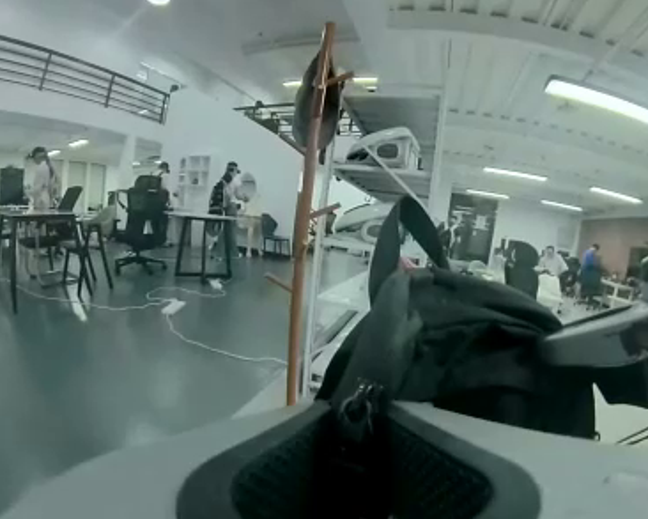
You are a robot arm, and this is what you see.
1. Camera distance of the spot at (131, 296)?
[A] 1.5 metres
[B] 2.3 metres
B
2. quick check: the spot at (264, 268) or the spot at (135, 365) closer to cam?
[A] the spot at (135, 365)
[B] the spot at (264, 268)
A
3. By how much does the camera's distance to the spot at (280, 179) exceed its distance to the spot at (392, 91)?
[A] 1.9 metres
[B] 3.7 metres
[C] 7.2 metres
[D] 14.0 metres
B
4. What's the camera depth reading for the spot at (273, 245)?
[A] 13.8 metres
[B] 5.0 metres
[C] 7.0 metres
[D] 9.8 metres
B
